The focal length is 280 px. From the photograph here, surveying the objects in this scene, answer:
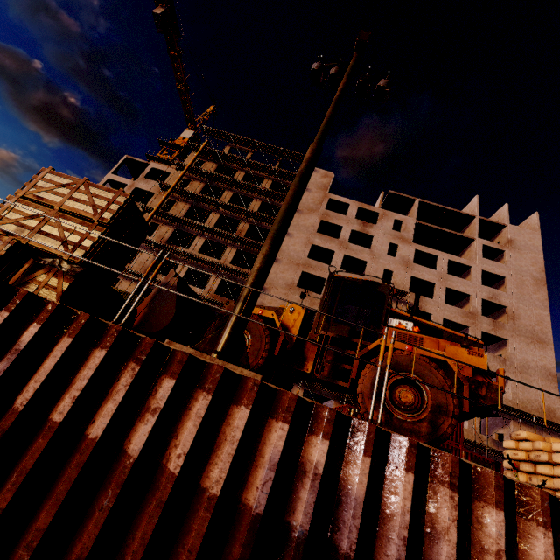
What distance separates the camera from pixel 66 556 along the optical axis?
2.79 meters

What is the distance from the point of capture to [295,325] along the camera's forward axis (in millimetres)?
7867

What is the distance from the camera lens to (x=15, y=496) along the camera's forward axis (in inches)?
115

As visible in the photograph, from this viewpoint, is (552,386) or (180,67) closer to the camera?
(552,386)

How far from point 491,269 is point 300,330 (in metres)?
35.5

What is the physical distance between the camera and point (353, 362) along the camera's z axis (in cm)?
714

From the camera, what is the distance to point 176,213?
1367 inches

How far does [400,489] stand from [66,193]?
7.80 m

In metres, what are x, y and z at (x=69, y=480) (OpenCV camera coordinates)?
(-2.25, 2.14, 2.99)

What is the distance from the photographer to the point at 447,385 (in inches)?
221

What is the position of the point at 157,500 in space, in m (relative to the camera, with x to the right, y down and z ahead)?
(-1.30, 2.32, 2.96)

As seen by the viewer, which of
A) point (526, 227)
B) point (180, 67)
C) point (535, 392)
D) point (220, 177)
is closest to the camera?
point (535, 392)

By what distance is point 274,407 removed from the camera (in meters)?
3.54

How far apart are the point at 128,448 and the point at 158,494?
0.61m

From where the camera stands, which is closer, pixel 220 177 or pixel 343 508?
pixel 343 508

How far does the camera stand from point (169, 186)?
3494 cm

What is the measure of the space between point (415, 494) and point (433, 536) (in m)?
0.39

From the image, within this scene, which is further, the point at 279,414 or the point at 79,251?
the point at 79,251

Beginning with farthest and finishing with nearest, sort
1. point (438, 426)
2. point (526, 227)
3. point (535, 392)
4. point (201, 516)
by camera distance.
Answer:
point (526, 227)
point (535, 392)
point (438, 426)
point (201, 516)

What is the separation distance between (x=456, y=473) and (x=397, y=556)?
108 cm

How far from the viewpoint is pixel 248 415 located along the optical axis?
3.38m

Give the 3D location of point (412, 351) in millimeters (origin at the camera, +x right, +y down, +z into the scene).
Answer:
(2970, 1598, 6273)

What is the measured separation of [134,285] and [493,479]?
30067 mm
